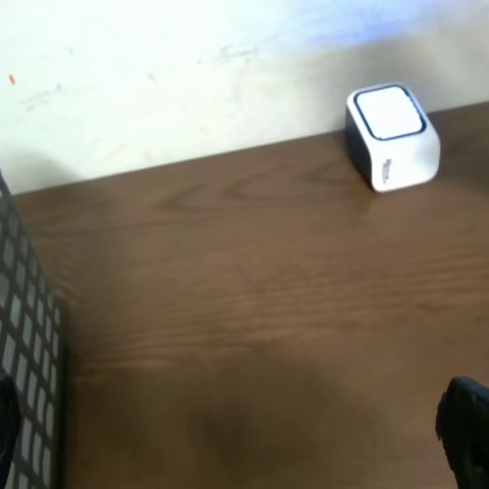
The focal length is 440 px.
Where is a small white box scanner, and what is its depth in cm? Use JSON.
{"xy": [391, 137], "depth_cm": 53.2}
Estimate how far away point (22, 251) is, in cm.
35.8
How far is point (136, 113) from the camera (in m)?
0.622
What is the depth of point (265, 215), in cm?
55.9
